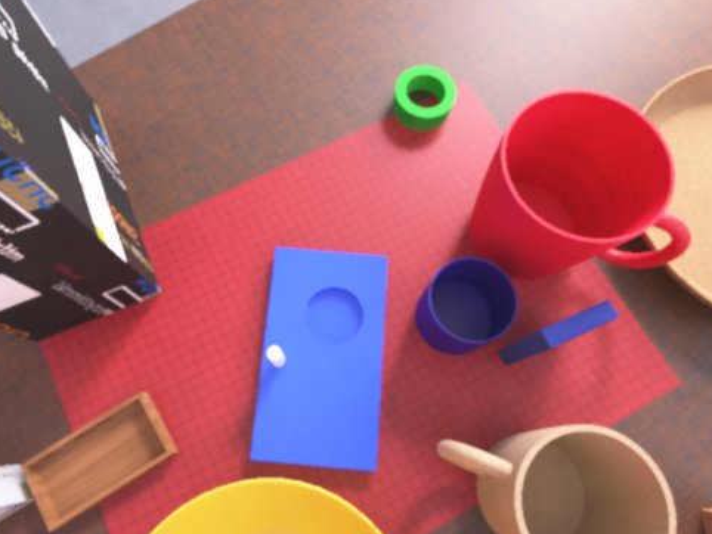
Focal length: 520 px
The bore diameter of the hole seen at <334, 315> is 4.1 centimetres.
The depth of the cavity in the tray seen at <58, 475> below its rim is 1.1 centimetres.
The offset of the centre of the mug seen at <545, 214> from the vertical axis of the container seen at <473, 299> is 9.0 centimetres.
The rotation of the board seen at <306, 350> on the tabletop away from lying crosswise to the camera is 86 deg.
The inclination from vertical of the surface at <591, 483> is 4 deg.
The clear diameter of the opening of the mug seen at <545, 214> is 9.5 centimetres.
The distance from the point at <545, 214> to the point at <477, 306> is 9.4 centimetres.
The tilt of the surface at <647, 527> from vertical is 2 deg.
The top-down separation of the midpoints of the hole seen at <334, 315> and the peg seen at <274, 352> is 5.0 centimetres.
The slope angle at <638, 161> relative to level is 86 deg.
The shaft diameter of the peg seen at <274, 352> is 0.9 centimetres.
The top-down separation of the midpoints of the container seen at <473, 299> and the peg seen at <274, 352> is 13.0 centimetres.
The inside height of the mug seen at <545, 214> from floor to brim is 10.2 centimetres.
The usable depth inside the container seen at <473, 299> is 4.9 centimetres.
